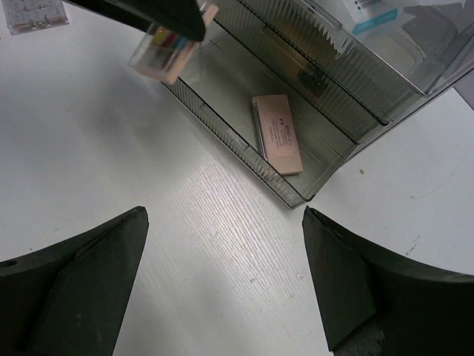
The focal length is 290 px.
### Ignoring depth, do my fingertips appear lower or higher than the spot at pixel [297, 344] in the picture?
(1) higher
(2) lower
(1)

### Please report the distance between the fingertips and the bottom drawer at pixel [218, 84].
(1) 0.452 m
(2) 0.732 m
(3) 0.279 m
(3)

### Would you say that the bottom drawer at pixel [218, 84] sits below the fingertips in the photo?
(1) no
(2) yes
(1)

